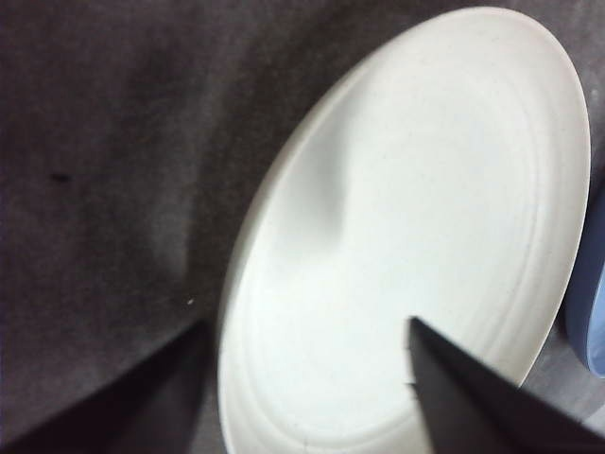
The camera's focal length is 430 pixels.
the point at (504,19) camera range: 0.15 meters
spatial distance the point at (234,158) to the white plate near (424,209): 0.09 meters
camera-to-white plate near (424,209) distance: 0.18 meters
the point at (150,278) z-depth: 0.12 meters
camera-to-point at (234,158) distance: 0.13 meters
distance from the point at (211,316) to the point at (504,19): 0.14 meters
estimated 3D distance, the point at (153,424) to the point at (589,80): 0.27 meters
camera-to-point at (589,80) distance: 0.24 meters
